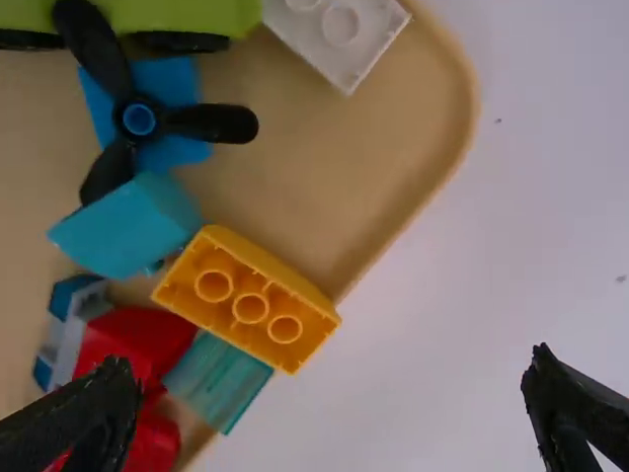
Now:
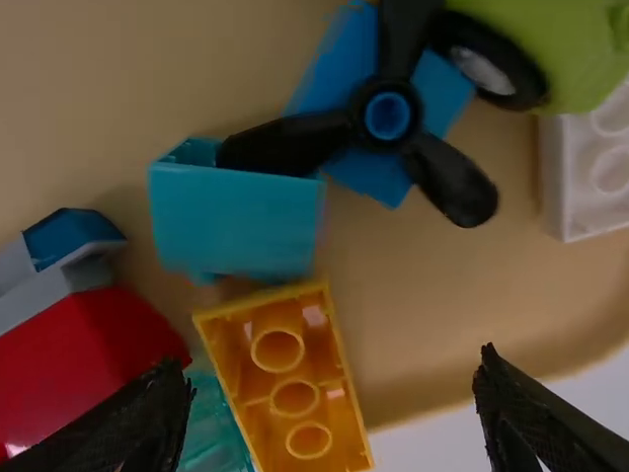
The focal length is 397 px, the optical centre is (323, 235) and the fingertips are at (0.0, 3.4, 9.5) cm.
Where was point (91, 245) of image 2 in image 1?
[76, 293]
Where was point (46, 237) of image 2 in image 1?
[58, 303]
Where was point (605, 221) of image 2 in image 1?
[368, 60]
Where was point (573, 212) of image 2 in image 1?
[339, 72]
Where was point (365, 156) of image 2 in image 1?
[153, 147]
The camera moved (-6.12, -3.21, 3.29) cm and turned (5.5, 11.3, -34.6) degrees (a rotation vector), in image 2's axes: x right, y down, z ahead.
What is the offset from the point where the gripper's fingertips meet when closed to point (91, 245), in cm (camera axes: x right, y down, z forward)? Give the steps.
Same point in image 1: (76, 293)
Lens distortion: small
With the camera's turn undone = (76, 293) rotated by (-5.5, -11.3, 34.6) degrees = (-44, 140)
Parallax in x = -44 - 91 = -135 px
Pixels from centre = -44 - 323 = -367 px
Depth = (focal length * move right - pixels from centre * move ahead) / parallax = (397 * (-6.12) - (-367) * 3.29) / (-135) = (-2429.64 - (-1207.43)) / (-135) = -1222.21 / (-135) = 9.1 cm
Right of the camera = (x - centre x) * depth / focal length = (91 - 323) * 9.1 / 397 = -5.3 cm
Down from the camera = (y - centre y) * depth / focal length = (245 - 235) * 9.1 / 397 = 0.2 cm
Offset = (right, down, depth) - fingertips = (-5.3, 0.2, 9.1) - (0.0, 3.4, 9.5) = (-5.3, -3.2, -0.4) cm
Between the fingers? no
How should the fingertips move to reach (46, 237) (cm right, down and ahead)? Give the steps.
Same point in image 1: (58, 303)
Lens distortion: small
With the camera's turn undone = (58, 303) rotated by (-5.5, -11.3, 34.6) degrees = (-72, 137)
Parallax in x = -72 - 46 = -118 px
Pixels from centre = -72 - 323 = -395 px
Depth = (focal length * move right - pixels from centre * move ahead) / parallax = (397 * (-6.12) - (-395) * 3.29) / (-118) = (-2429.64 - (-1299.55)) / (-118) = -1130.09 / (-118) = 9.6 cm
Right of the camera = (x - centre x) * depth / focal length = (46 - 323) * 9.6 / 397 = -6.7 cm
Down from the camera = (y - centre y) * depth / focal length = (237 - 235) * 9.6 / 397 = 0.0 cm
Offset = (right, down, depth) - fingertips = (-6.7, 0.0, 9.6) - (0.0, 3.4, 9.5) = (-6.7, -3.4, 0.1) cm
Between the fingers? no
